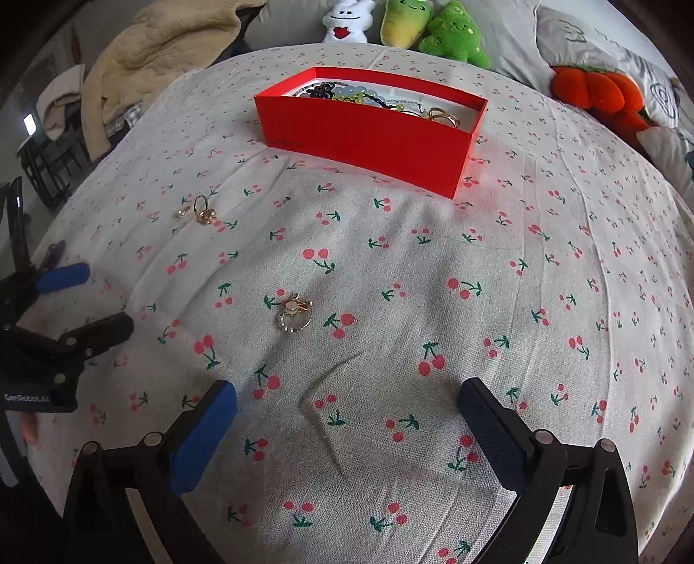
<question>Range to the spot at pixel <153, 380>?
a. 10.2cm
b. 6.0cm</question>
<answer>a</answer>
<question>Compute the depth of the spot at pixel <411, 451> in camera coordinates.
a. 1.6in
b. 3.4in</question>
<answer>b</answer>
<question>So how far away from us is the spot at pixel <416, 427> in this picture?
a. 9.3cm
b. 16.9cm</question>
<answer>a</answer>
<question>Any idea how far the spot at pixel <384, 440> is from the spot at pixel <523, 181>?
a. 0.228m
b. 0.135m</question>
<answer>a</answer>
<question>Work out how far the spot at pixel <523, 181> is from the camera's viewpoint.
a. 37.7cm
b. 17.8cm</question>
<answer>b</answer>
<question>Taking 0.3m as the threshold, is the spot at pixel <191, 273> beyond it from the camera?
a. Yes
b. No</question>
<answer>b</answer>
